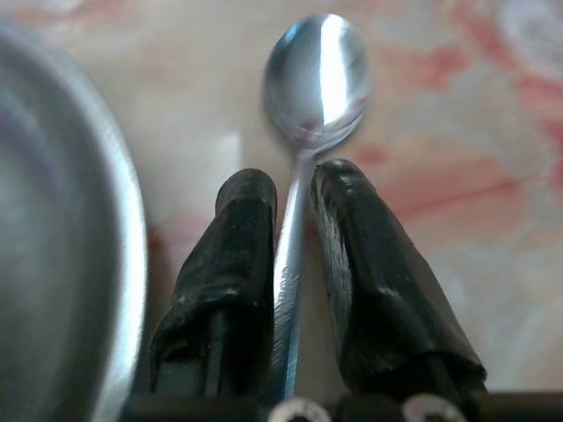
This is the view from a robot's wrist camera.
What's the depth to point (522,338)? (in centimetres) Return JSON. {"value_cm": 10.4}
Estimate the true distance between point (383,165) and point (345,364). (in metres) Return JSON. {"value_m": 0.077}
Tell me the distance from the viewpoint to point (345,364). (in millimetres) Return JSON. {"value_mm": 67}
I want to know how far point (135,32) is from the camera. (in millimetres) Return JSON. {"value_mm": 149}
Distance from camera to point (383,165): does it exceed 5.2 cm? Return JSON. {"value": true}
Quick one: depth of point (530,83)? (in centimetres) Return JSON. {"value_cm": 16.4}
